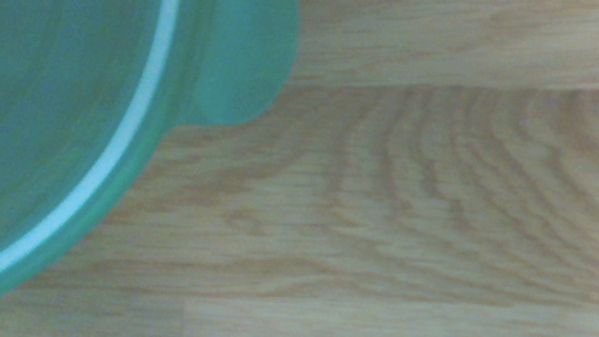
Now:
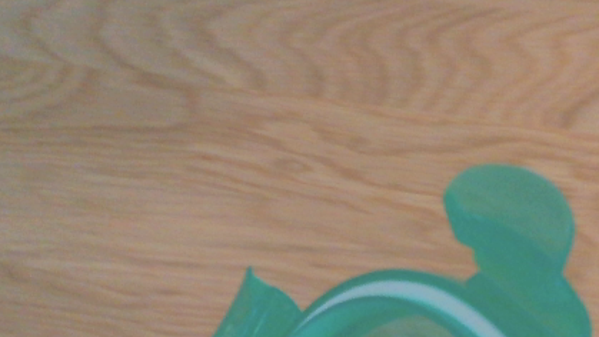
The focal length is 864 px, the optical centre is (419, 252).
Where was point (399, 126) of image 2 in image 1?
out of view
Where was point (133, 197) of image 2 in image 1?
out of view
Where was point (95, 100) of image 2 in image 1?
out of view
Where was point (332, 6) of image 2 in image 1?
out of view
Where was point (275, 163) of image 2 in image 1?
out of view
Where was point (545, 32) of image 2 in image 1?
out of view
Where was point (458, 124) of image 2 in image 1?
out of view
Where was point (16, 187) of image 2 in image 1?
out of view
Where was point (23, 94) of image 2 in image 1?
out of view
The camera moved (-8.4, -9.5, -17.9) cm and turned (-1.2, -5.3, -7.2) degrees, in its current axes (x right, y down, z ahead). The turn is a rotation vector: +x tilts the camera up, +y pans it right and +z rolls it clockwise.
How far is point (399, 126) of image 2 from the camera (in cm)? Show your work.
In image 1: out of view, so can't triangulate
Depth by eye: about 37.2 cm
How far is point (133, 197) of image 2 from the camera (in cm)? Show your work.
In image 1: out of view, so can't triangulate
Depth by eye: about 38.7 cm
